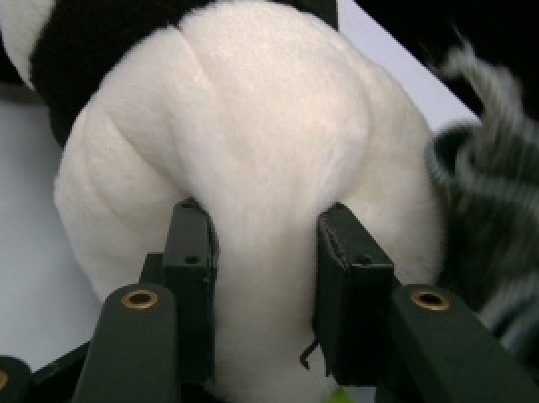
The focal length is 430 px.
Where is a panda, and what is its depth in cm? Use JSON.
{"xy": [219, 104], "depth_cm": 9.0}
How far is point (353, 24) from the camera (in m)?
0.449
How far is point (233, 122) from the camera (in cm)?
8.9
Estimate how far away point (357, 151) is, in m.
0.096
